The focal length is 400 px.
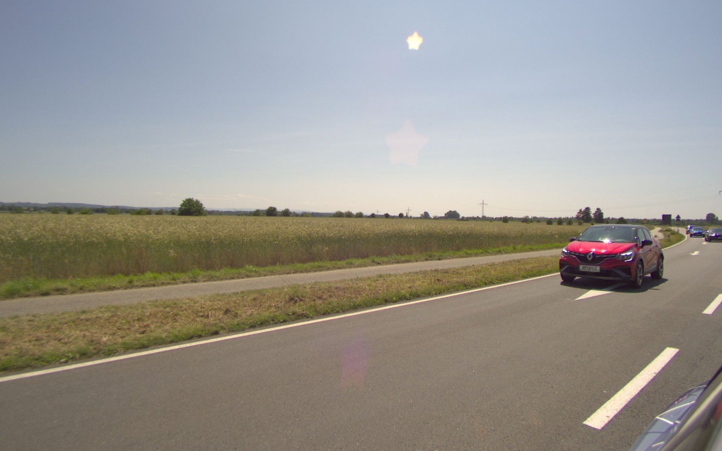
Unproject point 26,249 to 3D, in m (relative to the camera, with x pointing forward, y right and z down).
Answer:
(10.41, -9.00, 0.63)

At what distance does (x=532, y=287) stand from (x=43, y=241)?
1286 cm

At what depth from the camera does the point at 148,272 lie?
11351 millimetres

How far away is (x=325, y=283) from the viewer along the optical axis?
393 inches

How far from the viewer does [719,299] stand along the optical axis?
27.5 ft

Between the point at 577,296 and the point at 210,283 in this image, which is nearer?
the point at 577,296

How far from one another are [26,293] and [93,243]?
298cm

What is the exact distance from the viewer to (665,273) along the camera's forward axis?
12715 mm

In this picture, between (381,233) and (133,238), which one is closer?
(133,238)

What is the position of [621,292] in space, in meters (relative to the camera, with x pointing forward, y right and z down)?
(9.21, 5.93, 1.46)

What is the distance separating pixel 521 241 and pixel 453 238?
8023mm

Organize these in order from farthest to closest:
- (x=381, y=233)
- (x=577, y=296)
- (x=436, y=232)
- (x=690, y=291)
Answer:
(x=436, y=232) > (x=381, y=233) > (x=690, y=291) > (x=577, y=296)

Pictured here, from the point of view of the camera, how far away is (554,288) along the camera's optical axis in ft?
31.8

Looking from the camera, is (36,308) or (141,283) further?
(141,283)

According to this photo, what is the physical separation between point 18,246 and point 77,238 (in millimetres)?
1432

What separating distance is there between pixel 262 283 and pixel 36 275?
596 centimetres

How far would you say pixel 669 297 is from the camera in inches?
339

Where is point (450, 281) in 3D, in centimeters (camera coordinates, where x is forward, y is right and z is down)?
(993, 223, 135)

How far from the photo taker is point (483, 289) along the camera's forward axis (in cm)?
938

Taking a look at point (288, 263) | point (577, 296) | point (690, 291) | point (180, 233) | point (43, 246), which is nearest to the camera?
point (577, 296)

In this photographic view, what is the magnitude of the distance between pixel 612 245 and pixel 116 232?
45.5 ft

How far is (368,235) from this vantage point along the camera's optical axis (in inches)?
710

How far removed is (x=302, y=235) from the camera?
52.7 ft
